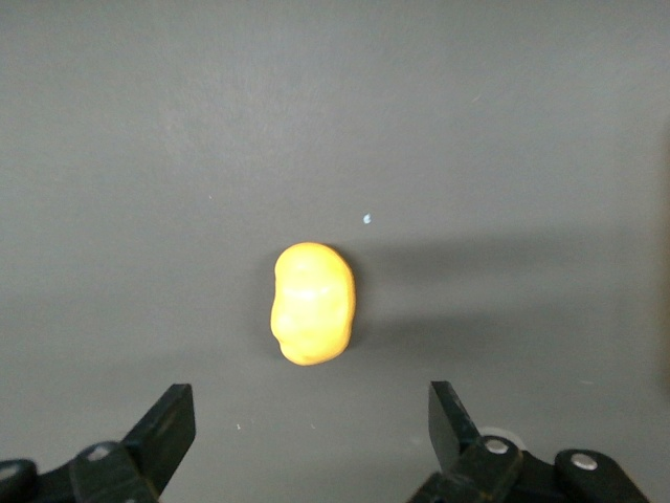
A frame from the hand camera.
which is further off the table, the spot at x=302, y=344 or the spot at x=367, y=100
It's the spot at x=302, y=344.
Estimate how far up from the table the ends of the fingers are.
The tips are 17.7cm up.
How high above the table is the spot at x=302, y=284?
It's 4.5cm up.
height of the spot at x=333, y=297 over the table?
It's 4.4cm up.
